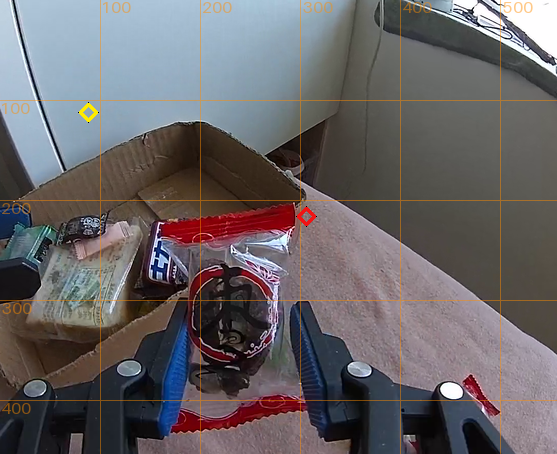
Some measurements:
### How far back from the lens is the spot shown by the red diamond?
32.0 cm

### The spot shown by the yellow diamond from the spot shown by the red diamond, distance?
25.5 cm

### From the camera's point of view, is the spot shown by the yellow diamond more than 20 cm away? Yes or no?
Yes

